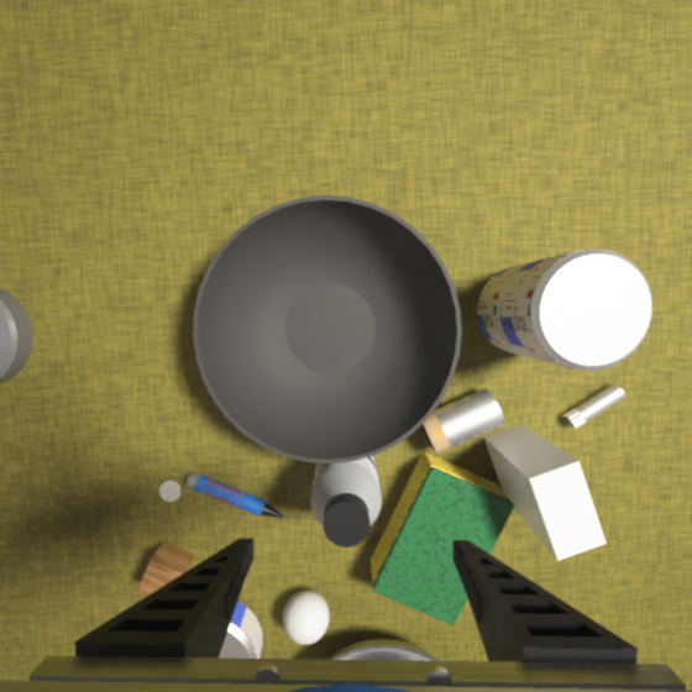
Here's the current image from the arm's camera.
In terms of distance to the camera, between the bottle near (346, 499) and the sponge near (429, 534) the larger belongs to the sponge.
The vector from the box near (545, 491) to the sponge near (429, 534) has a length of 102 mm.
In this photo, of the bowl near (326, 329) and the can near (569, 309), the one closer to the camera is the can.
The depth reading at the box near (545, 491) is 280 mm.
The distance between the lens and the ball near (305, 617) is 346 mm.
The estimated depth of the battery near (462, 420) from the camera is 336 mm.
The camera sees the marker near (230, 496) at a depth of 360 mm.
